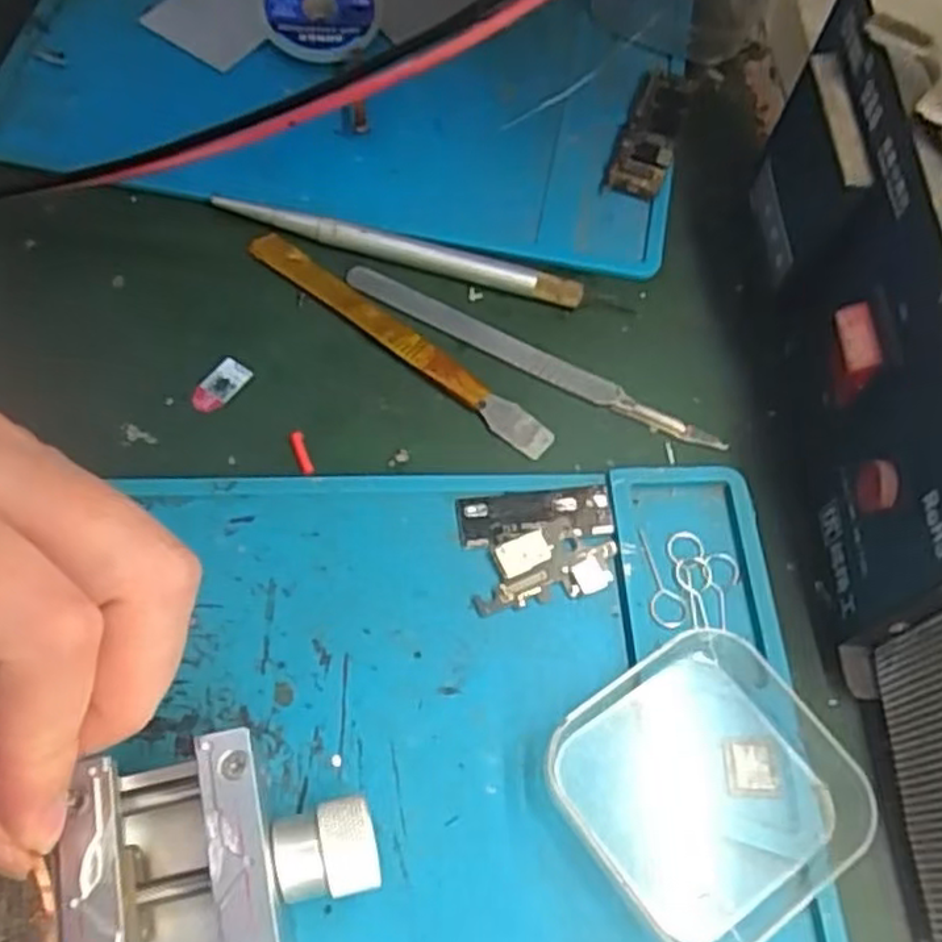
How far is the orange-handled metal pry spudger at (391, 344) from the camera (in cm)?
26.9
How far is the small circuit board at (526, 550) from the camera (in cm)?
24.0
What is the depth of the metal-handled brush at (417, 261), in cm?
28.1
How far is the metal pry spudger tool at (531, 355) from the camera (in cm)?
27.0
